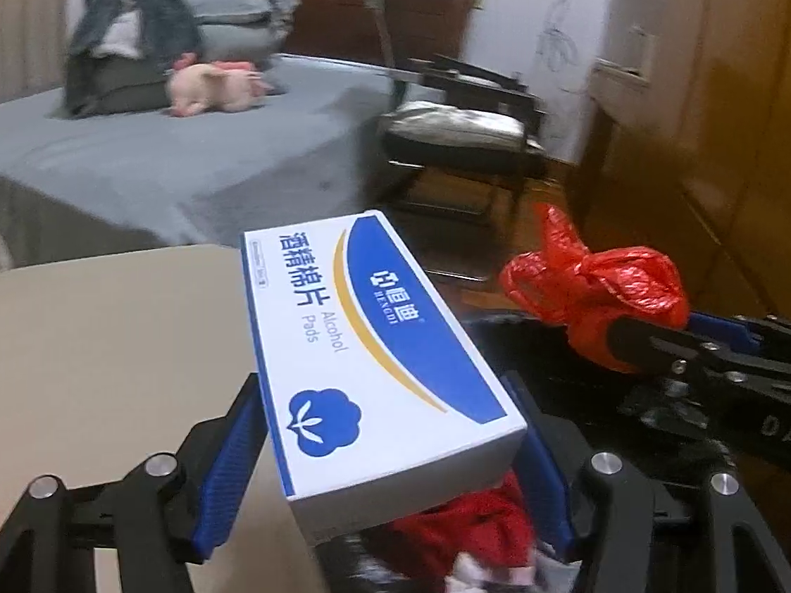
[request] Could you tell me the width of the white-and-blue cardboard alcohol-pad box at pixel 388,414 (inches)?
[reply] roughly 2.1 in
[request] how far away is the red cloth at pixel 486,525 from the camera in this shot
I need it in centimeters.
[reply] roughly 31.1 cm
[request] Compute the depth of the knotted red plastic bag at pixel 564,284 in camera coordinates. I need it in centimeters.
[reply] roughly 17.5 cm
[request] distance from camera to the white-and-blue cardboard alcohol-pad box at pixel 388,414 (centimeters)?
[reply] roughly 9.1 cm
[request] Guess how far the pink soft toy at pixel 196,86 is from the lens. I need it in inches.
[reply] roughly 43.2 in
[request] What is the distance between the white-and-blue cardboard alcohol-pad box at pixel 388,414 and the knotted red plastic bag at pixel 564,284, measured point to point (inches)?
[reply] roughly 4.6 in
